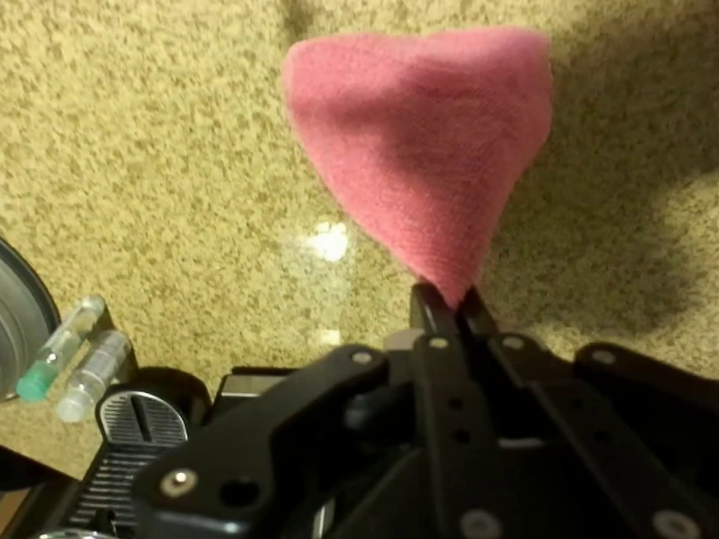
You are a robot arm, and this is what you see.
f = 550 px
Relative to the camera, is the fabric at (422, 127) nearer than the spot at (18, 299)? Reply YES or NO. YES.
Work out whether the spot at (595, 25) or the spot at (636, 495) is the more distant one. Reply in plain English. That would be the spot at (595, 25).
Who's farther from the camera here, the spot at (700, 502) or the spot at (141, 165)? Reply in plain English. That's the spot at (141, 165).
For this image, determine the depth of the spot at (268, 257). Reply in plain English. Close to 49.8 centimetres.
distance from camera to the spot at (465, 26)? Reply in plain English. It's about 38.4 centimetres away.
